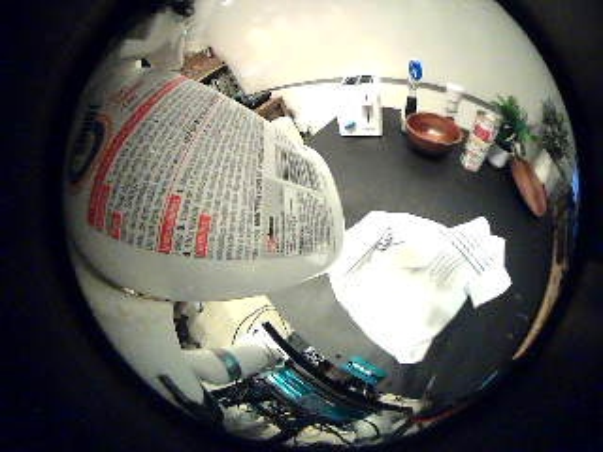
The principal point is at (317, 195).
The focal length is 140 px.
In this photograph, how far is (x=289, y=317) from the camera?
0.236 meters

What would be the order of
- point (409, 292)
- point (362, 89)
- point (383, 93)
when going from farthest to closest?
point (383, 93) → point (362, 89) → point (409, 292)

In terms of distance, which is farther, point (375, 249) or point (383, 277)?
point (375, 249)

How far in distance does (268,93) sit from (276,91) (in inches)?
2.80

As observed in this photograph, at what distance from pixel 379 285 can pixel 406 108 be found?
0.537 m

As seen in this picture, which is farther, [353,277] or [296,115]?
[296,115]

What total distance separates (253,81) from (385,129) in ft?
4.794

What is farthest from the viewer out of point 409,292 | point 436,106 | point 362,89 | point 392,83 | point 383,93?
point 383,93

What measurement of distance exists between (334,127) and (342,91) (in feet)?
0.689

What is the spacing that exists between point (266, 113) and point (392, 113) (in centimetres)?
94.1

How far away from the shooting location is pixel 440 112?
1.529ft

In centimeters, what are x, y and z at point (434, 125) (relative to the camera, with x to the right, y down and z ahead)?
(39.1, -22.6, 37.7)

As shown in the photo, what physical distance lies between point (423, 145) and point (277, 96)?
1.258 metres

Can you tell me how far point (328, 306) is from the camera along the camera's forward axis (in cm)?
23.7

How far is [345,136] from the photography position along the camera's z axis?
53.8cm

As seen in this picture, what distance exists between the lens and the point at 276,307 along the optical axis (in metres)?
0.254

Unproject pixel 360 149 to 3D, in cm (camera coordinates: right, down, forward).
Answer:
(13.7, -14.2, 47.1)

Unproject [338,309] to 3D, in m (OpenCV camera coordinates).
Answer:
(0.034, 0.238, 0.228)

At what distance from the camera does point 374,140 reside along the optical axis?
484 mm

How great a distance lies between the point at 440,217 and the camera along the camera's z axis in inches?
10.59

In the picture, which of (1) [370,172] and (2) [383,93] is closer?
(1) [370,172]

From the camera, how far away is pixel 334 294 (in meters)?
0.249

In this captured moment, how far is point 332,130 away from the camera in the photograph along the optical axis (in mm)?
588
